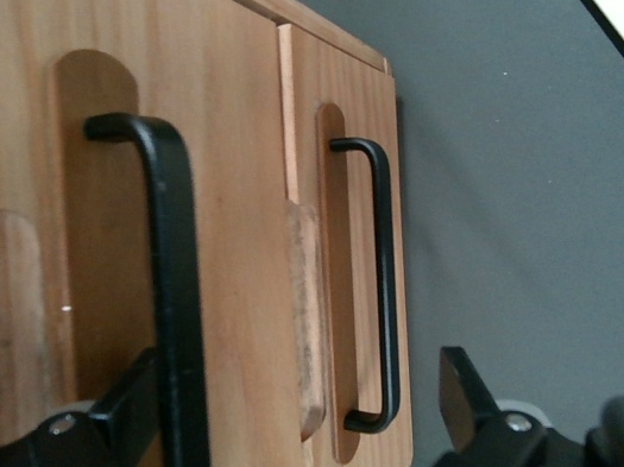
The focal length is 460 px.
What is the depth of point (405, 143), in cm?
37.2
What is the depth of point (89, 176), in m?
0.139
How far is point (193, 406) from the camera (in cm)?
12.0
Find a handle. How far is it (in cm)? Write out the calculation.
Location: (161, 146)
Edges: (129, 114), (210, 455)
Apparent size = sqrt((210 - 129)^2 + (455 - 114)^2) = 350 px
Actual size: about 9.7 cm
Distance from the camera = focal length * actual size / apparent size = 460 * 9.7 / 350 = 12.7 cm
